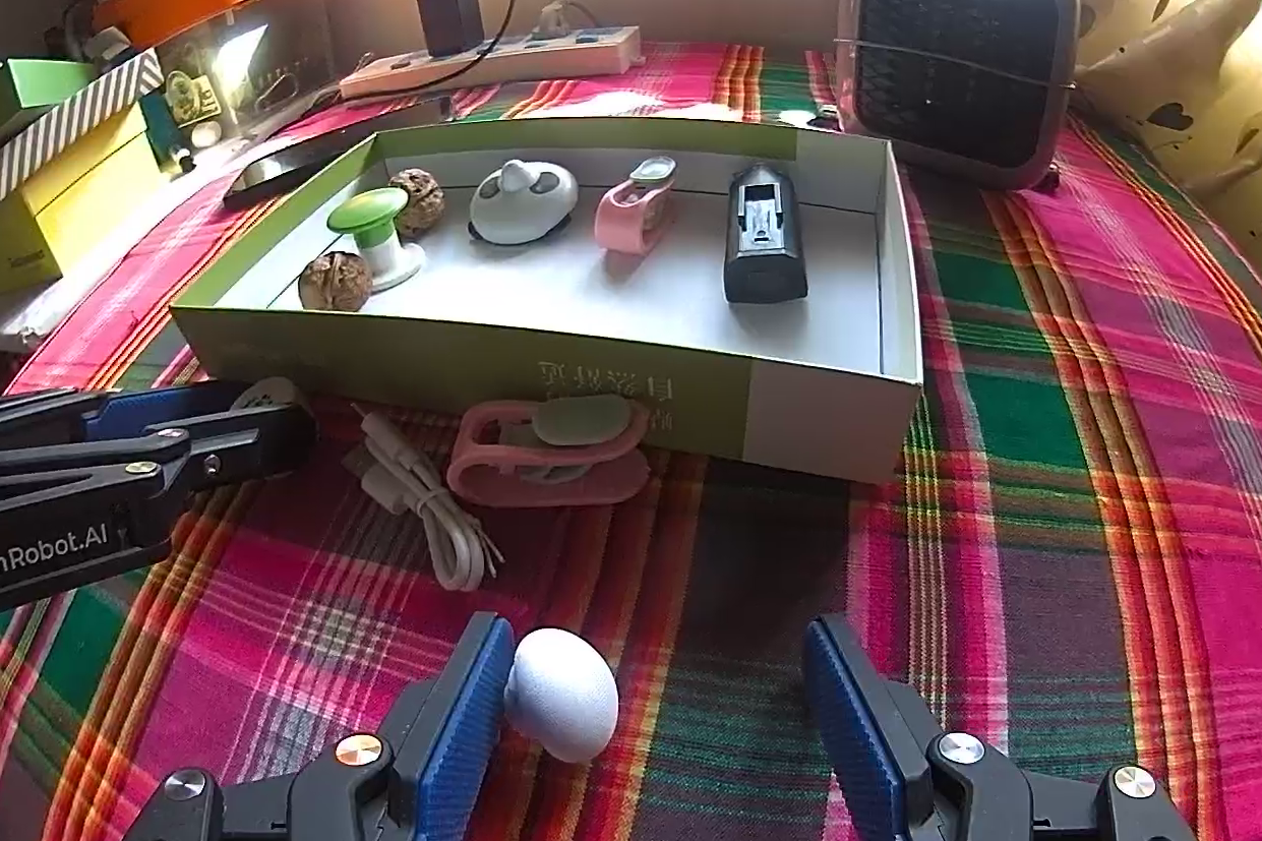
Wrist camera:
Query: Planning a pinch grasp: is the white mushroom-shaped knob at x=561, y=695 narrower than the 2 inches finger gap? Return a boolean.
Result: true
Query: Need to know the nearer one: the pink-and-green clip at x=556, y=448 or the white mushroom-shaped knob at x=561, y=695.
Result: the white mushroom-shaped knob
Query: Measure how far the green-rimmed open box at x=821, y=408 and the small pink heater at x=958, y=57 are from each other. Don't use digits.
Result: nine inches
Query: Give me the depth of the small pink heater at x=958, y=57. Don't use digits.
Result: nine inches
Query: Please give distance of the pink-and-green clip at x=556, y=448 from the white mushroom-shaped knob at x=561, y=695. Don't use digits.
Result: two inches
